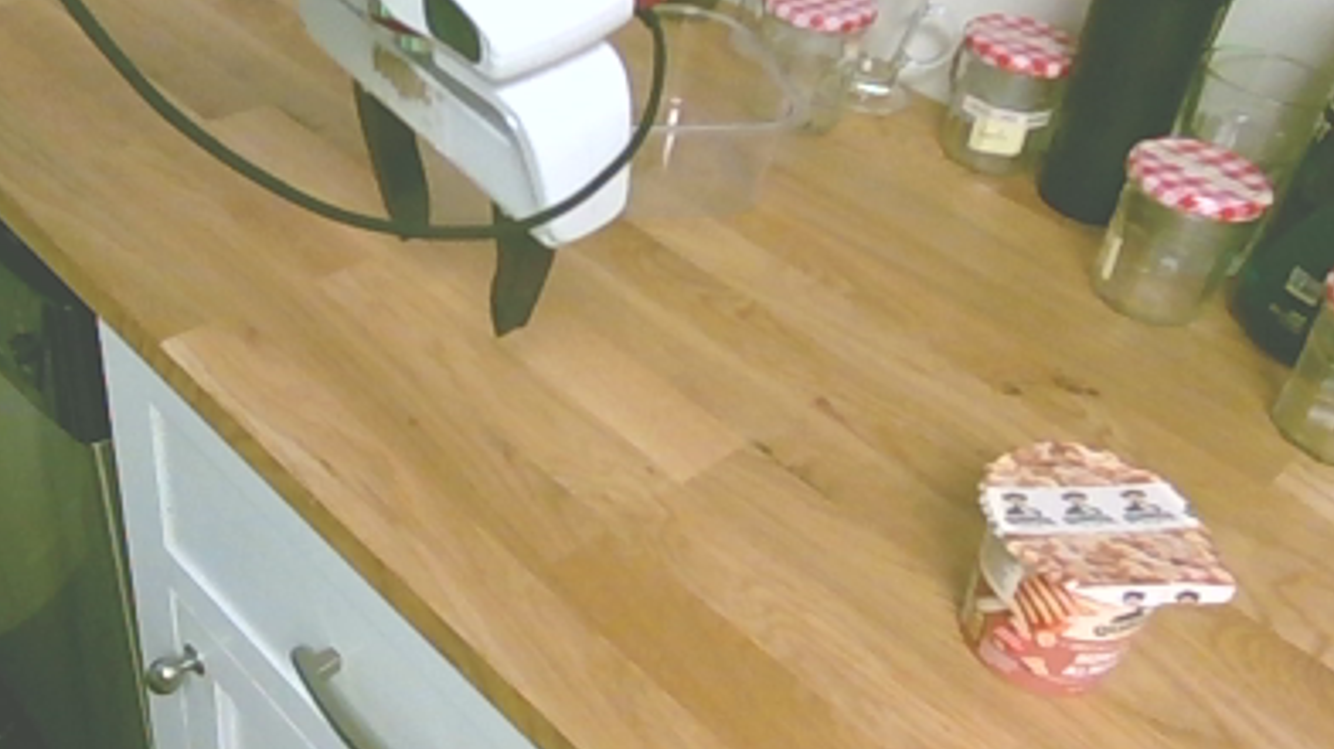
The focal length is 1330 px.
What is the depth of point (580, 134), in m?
0.494
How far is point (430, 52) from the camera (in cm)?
53.9
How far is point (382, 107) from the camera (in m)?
0.613
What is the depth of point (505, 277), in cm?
58.8
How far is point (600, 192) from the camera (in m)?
0.516
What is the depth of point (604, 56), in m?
0.494
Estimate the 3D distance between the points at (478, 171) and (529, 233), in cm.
3.9
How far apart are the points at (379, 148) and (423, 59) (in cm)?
9.8
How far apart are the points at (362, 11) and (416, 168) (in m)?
0.098
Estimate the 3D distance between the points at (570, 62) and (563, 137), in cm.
2.7
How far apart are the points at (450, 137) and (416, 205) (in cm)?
11.7
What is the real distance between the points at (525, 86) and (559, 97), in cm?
1.3
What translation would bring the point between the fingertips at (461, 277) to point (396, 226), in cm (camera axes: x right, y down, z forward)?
-3.3, -2.6, 0.9
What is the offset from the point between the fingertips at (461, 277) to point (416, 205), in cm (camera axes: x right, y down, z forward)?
-2.3, -3.6, 1.0
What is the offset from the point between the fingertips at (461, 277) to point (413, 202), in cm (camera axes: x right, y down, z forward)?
-2.4, -3.8, 0.7
